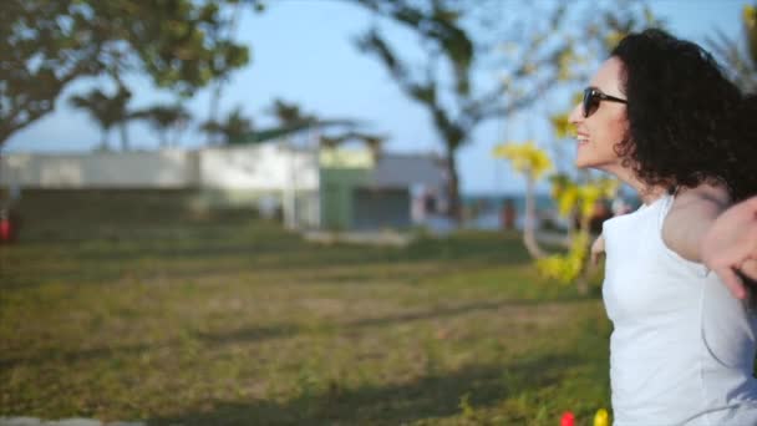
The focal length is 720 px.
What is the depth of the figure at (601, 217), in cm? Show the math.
Edges: (607, 200), (595, 235)
True size ≈ 37.8 cm
Apparent size = sqrt((607 - 595)^2 + (235 - 200)^2) = 37 px
Distance from the camera = focal length * true size / apparent size = 720 * 37.8 / 37 = 735.6 cm
